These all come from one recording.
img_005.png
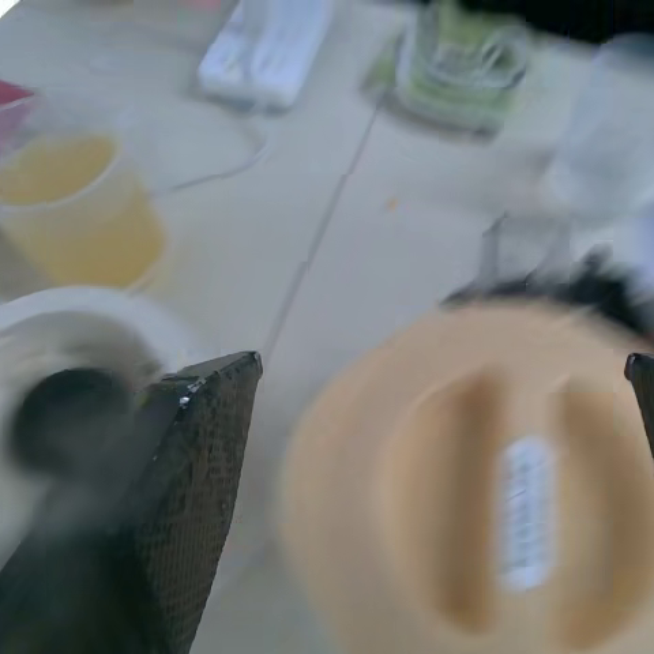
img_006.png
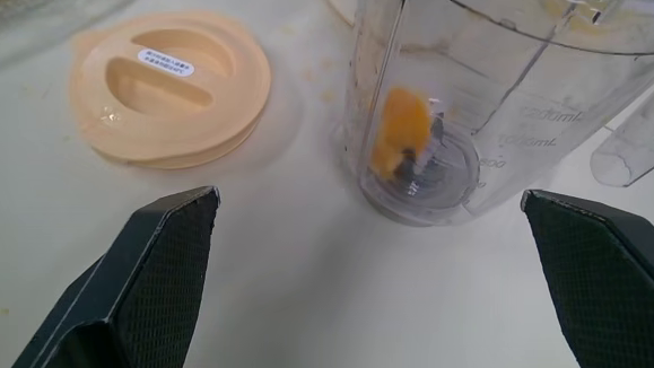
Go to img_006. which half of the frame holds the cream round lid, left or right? left
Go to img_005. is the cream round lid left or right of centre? right
